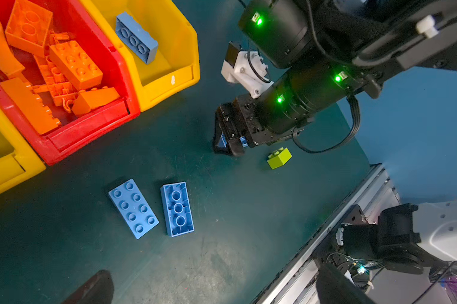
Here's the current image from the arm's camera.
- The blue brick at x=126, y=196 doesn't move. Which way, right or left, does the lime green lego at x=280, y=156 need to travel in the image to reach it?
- Left
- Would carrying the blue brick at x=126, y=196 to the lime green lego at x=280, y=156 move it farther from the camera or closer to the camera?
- Farther
